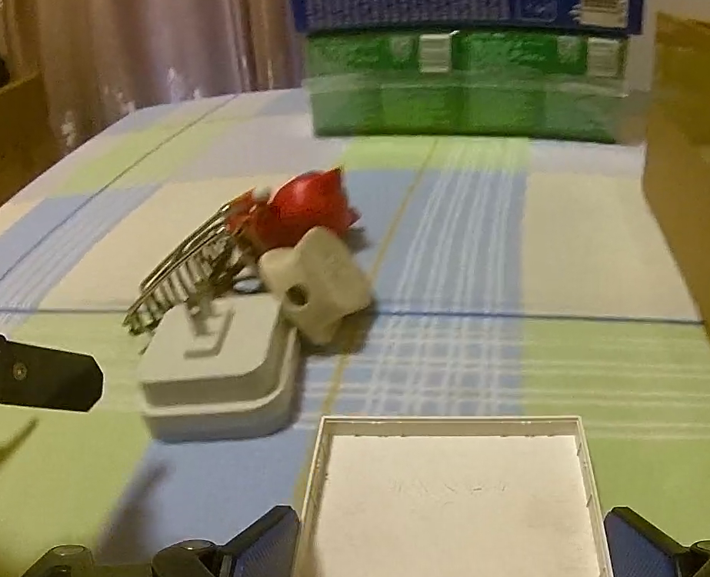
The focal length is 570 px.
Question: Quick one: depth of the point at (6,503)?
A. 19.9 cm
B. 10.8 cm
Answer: A

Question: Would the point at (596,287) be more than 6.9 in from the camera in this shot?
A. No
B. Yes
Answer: B

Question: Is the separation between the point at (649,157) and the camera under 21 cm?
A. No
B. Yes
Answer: A

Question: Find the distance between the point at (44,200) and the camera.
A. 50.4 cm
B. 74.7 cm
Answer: A

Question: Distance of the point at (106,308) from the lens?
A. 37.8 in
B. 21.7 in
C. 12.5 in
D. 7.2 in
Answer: C

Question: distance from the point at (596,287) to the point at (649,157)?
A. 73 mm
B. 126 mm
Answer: B

